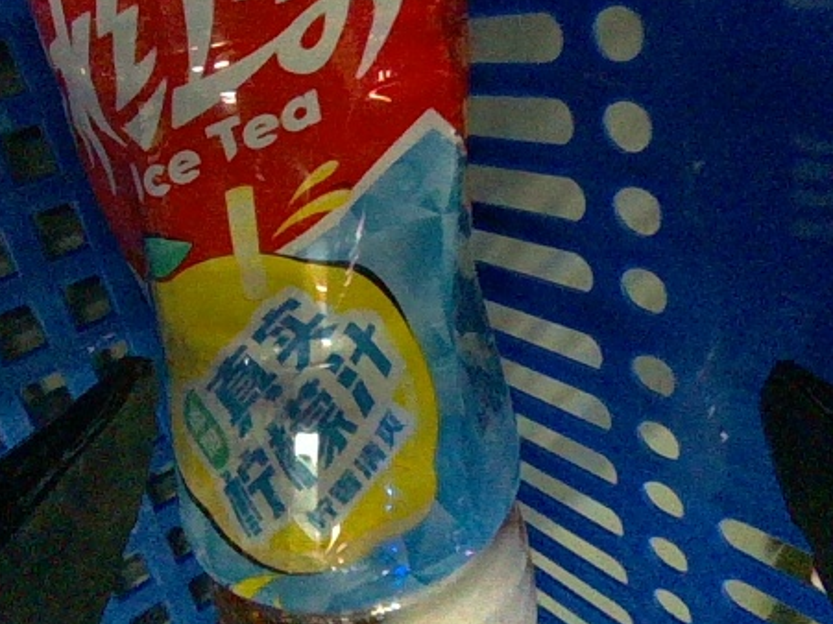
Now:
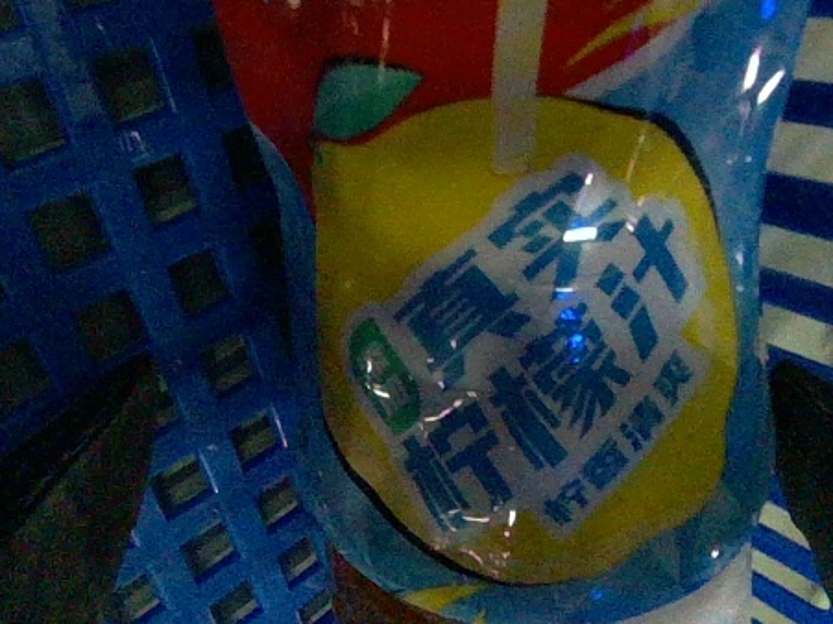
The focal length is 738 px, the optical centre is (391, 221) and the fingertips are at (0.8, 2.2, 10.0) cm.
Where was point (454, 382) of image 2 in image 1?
[247, 432]
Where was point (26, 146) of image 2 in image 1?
out of view
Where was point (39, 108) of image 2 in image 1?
out of view
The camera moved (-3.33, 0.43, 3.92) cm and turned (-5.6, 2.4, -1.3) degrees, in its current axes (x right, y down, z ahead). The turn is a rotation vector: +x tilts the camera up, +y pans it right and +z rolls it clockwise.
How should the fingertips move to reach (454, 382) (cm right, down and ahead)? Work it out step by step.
Match in image 1: (247, 432)
Lens distortion: small
Corrected for the turn = (247, 432) rotated by (5.6, -2.4, 1.3) degrees = (214, 354)
Shift in x = 214 − 454 = -240 px
Pixels from centre = 214 − 391 = -177 px
Depth = (focal length × move right − pixels from centre × move ahead) ÷ shift = (738 × (-3.33) − (-177) × 3.92) ÷ (-240) = (-2457.54 − (-693.84)) ÷ (-240) = -1763.7 ÷ (-240) = 7.3 cm
Right of the camera = (x − centre x) × depth ÷ focal length = (454 − 391) × 7.3 ÷ 738 = 0.6 cm
Down from the camera = (y − centre y) × depth ÷ focal length = (382 − 221) × 7.3 ÷ 738 = 1.6 cm
From the fingertips = (right, down, depth) − fingertips = (0.6, 1.6, 7.3) − (0.8, 2.2, 10.0) = (-0.2, -0.6, -2.7) cm
Between the fingers? no
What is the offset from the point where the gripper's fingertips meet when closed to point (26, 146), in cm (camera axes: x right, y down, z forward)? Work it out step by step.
Match in image 1: out of view, so can't triangulate
Depth ≈ 8.6 cm
Right of the camera = (x − centre x) × depth ÷ focal length = (26 − 391) × 8.6 ÷ 738 = -4.3 cm
Down from the camera = (y − centre y) × depth ÷ focal length = (146 − 221) × 8.6 ÷ 738 = -0.9 cm
From the fingertips = (right, down, depth) − fingertips = (-4.3, -0.9, 8.6) − (0.8, 2.2, 10.0) = (-5.1, -3.1, -1.4) cm
Between the fingers? no
